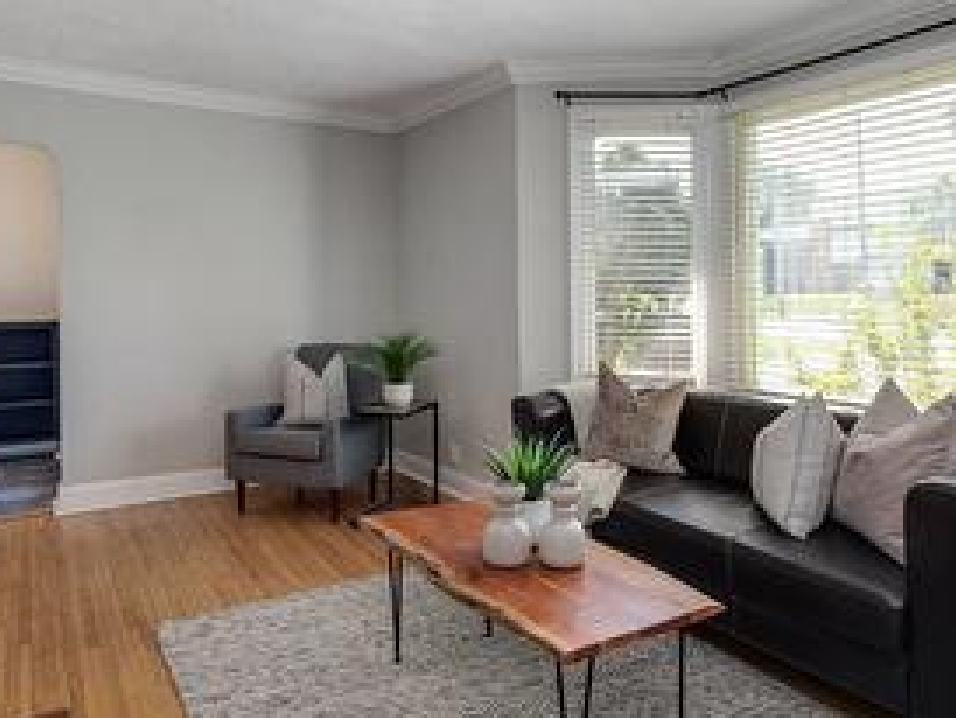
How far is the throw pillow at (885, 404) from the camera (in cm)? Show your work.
Edges: (892, 377), (853, 438)
Physical size ≈ 26.0 cm
Size in pixels = √((892 − 853)² + (438 − 377)²) = 72 px
Focal length ≈ 760 px
Depth = focal length × physical size / size in pixels = 760 × 26.0 / 72 = 274.4 cm
